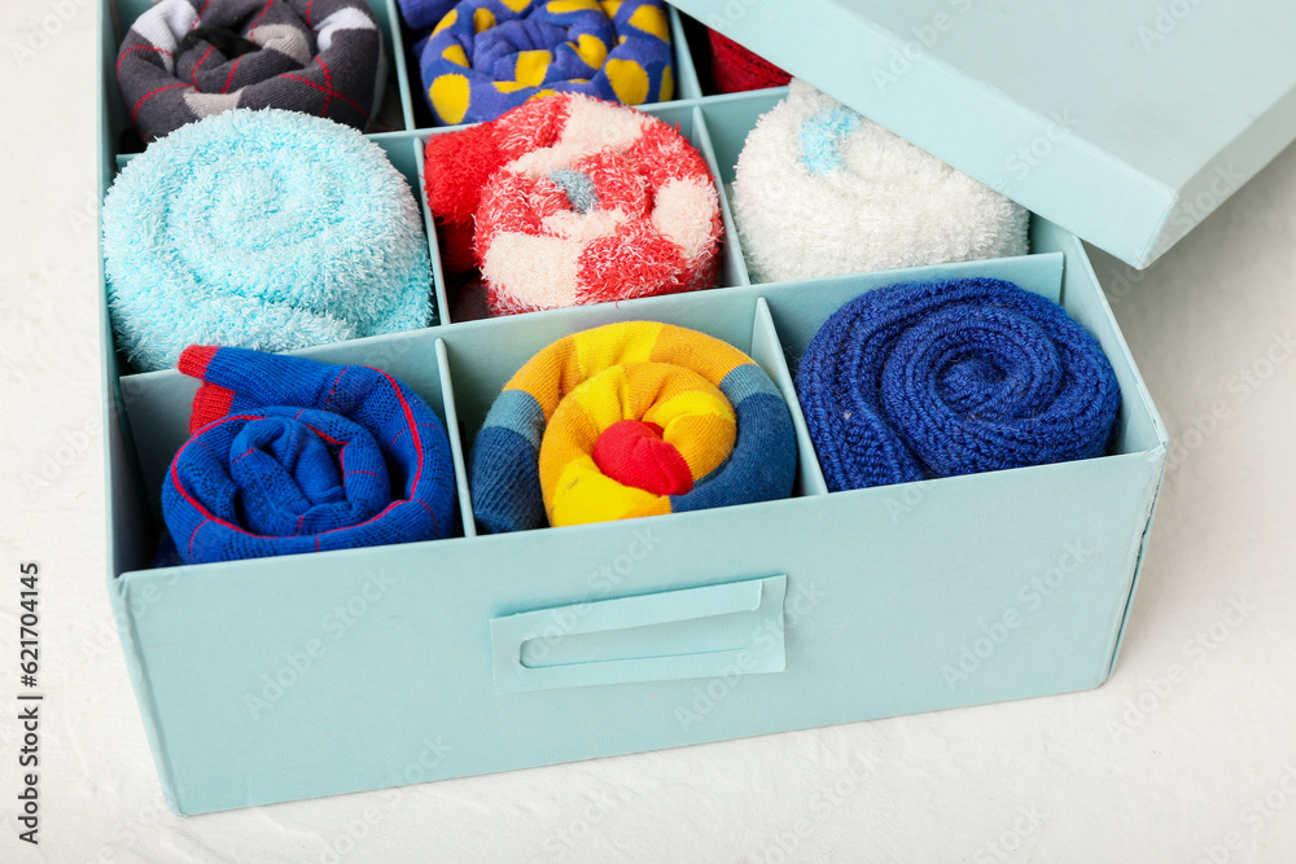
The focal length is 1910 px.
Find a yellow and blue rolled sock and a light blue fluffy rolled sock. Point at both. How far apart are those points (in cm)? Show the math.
Yellow and blue rolled sock: at (631, 430), depth ≈ 49.1 cm
Light blue fluffy rolled sock: at (262, 238), depth ≈ 53.4 cm
Difference in the image plane ≈ 11.7 cm
Depth difference = 53.4 - 49.1 = 4.3 cm
Straight-line distance = √(difference in the image plane² + depth difference²) = √(11.7² + 4.3²) = 12.5 cm
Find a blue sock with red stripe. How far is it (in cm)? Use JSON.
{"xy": [302, 460], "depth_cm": 48.2}
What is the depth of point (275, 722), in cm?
47.9
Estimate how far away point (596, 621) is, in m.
0.47
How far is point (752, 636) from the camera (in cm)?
48.6
